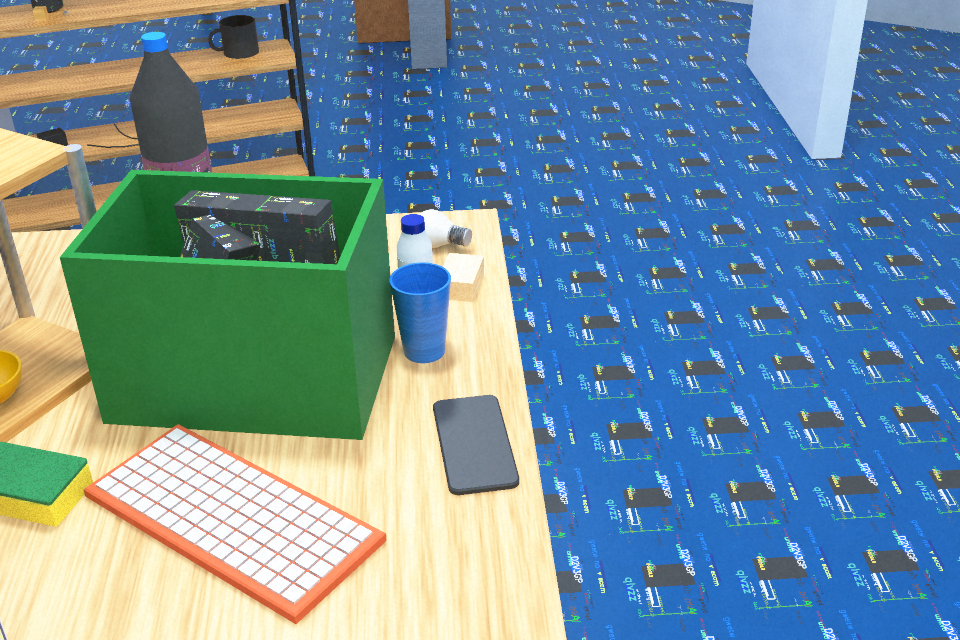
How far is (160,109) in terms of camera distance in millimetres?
1466

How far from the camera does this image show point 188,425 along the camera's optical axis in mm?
1292

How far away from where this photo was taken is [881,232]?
2.84 m

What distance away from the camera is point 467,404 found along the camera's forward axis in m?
1.31

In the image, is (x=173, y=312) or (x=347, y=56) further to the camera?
(x=347, y=56)

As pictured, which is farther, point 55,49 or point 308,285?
point 55,49

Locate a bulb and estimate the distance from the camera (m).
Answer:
(444,230), 1.583 m

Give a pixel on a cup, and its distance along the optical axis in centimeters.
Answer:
(422, 309), 133.6 centimeters

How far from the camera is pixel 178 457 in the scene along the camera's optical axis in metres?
1.23

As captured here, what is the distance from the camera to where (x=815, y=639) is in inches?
70.74

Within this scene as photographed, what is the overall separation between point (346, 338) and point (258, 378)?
0.12m

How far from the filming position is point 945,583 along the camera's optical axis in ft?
6.19

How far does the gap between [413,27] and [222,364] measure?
8.701 feet

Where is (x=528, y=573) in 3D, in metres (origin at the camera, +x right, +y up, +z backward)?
(0.046, -0.243, -1.104)

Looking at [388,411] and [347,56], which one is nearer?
[388,411]

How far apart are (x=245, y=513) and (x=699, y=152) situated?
2335 millimetres

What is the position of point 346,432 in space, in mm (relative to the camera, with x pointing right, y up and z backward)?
(-147, -124, -1270)

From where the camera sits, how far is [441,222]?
5.201 feet

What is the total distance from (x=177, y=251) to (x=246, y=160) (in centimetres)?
191.2
